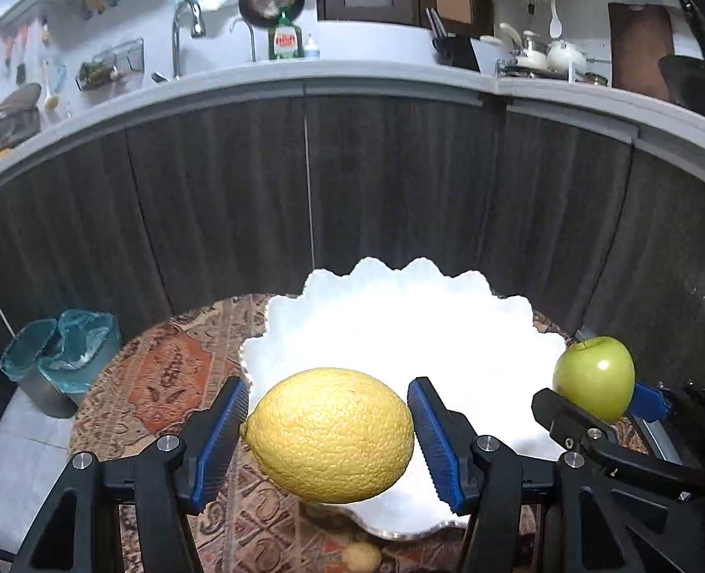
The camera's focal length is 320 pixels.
how far behind the green apple near (592,376), depth-wise, is the white bowl near (382,322)?
=> 9.5in
how far behind the lemon near (328,435), depth-wise, is the point at (351,225)?
=> 25.2in
how far behind the point at (123,416), depth-wise, is the point at (503,84)?
=> 12.0in
